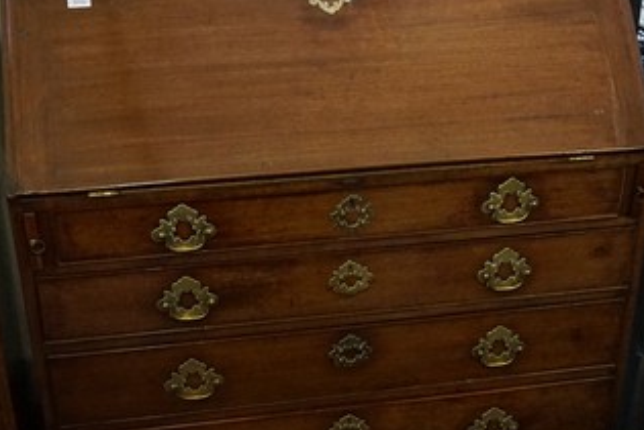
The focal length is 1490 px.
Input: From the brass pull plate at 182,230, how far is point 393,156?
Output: 0.36 m.
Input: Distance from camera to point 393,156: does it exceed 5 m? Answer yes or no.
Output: No.
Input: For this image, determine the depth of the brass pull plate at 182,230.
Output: 2.37 m.
